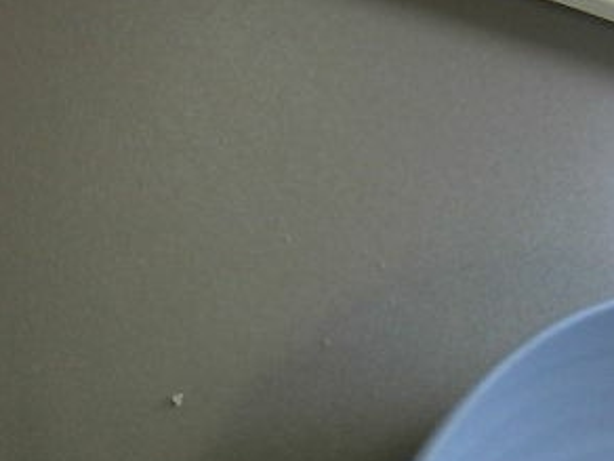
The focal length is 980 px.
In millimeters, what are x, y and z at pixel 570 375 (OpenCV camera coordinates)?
(53, 29, 199)

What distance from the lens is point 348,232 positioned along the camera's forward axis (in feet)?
0.713

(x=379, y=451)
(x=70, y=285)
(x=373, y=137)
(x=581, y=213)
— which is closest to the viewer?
(x=70, y=285)

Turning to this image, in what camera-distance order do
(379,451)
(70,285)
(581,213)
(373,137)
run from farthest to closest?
(581,213) → (373,137) → (379,451) → (70,285)

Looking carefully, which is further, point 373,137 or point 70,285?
point 373,137

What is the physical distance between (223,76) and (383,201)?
45 millimetres

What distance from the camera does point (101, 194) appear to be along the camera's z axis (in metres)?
0.192

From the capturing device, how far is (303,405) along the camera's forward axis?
0.197 metres

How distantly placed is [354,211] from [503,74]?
65 mm

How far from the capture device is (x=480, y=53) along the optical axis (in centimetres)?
25.6

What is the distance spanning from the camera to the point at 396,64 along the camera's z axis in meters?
0.241

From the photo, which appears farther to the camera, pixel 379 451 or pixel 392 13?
pixel 392 13

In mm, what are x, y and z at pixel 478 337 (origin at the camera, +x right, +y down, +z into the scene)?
(39, 25, 226)

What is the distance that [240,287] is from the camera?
200mm

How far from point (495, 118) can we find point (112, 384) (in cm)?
12.3

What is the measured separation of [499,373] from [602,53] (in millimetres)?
128

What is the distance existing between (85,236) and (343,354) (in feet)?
0.196

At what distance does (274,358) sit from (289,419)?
13 mm

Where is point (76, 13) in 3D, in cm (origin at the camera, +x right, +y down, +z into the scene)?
(-4.7, -4.4, 20.2)

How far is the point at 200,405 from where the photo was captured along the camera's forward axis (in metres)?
0.186

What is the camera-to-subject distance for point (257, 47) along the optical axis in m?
0.222

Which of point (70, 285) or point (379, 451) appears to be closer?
point (70, 285)

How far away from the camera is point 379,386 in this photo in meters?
0.208
